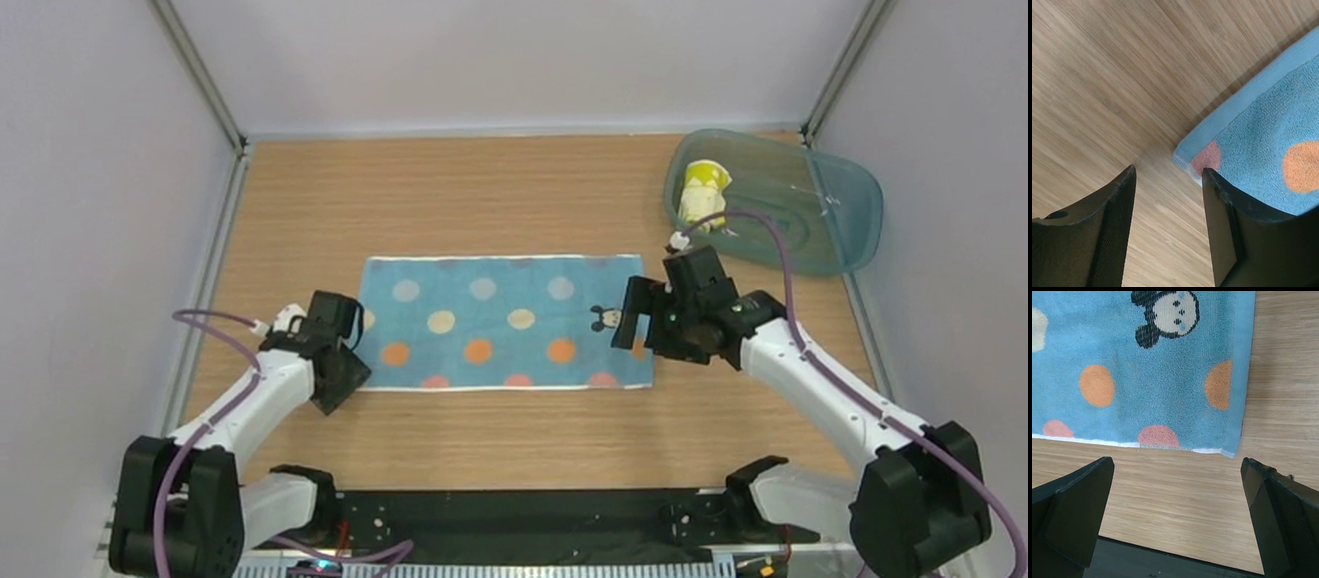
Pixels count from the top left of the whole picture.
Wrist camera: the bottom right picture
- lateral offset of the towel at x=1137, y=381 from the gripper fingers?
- 3.9 cm to the left
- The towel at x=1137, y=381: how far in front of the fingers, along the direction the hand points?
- 10.2 cm
